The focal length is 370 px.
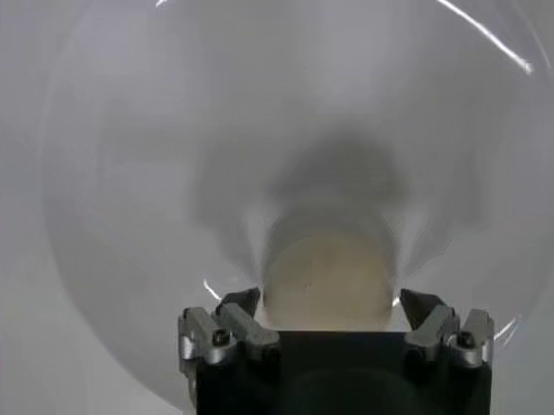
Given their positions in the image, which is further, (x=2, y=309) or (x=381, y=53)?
(x=2, y=309)

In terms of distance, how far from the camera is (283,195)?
0.244 metres

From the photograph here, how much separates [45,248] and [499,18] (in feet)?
1.085

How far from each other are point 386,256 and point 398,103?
0.334 ft

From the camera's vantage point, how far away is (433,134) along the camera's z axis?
9.25 inches

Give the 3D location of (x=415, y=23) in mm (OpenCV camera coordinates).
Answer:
(89, -118, 228)

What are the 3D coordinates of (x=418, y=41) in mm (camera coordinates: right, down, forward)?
(91, -107, 229)

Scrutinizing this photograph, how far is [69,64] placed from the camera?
8.87 inches

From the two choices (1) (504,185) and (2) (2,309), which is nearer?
(1) (504,185)

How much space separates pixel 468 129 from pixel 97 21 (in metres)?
0.236

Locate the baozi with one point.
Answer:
(325, 272)

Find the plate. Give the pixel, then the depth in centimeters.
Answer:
[151,169], 24.3 centimeters

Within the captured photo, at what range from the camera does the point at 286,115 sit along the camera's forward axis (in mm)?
241

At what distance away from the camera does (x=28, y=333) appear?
0.259m

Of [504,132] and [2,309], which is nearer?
[504,132]

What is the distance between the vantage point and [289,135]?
242mm

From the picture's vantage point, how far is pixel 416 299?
0.198 m

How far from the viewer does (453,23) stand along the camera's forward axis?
22.5 cm

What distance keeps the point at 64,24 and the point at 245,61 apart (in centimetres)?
11.8
